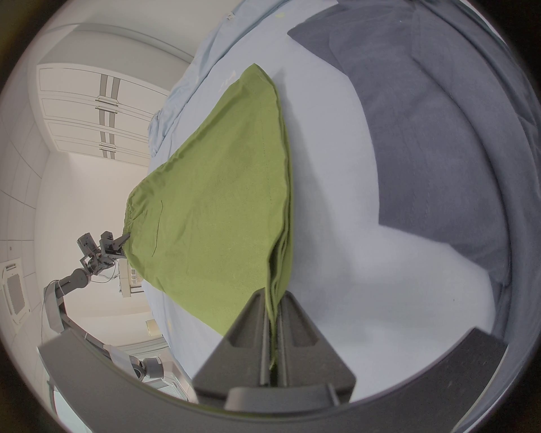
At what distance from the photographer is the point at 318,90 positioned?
94 mm

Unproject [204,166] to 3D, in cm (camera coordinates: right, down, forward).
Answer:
(-8.2, -6.3, 16.9)

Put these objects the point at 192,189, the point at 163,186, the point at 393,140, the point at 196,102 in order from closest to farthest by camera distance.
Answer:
the point at 393,140, the point at 192,189, the point at 163,186, the point at 196,102

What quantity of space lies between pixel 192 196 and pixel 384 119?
0.208 meters

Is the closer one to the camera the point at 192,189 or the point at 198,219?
the point at 198,219

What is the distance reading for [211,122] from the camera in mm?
165

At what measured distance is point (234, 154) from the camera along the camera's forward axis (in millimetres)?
132

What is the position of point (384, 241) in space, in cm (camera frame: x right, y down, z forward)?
(6.0, 1.3, 6.3)

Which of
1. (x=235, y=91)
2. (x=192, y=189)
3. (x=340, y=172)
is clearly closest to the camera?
(x=340, y=172)

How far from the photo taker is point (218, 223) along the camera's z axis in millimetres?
136

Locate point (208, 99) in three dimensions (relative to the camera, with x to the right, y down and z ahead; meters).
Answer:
(-0.134, -0.254, 0.250)

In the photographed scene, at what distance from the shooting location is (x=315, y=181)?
0.093 meters

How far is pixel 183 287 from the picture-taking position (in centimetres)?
16.5

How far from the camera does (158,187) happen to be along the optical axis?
0.276m

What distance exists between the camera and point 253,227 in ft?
0.360

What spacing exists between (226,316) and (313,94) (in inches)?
8.11

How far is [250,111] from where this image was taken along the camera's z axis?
5.04 inches

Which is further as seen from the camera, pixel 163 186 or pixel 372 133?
pixel 163 186

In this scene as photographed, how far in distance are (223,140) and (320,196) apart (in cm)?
12.7

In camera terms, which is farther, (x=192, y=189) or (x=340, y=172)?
(x=192, y=189)

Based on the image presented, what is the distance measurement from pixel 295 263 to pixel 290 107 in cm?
12.9

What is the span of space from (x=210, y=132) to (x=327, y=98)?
5.97 inches

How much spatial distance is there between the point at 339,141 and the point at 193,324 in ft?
1.021
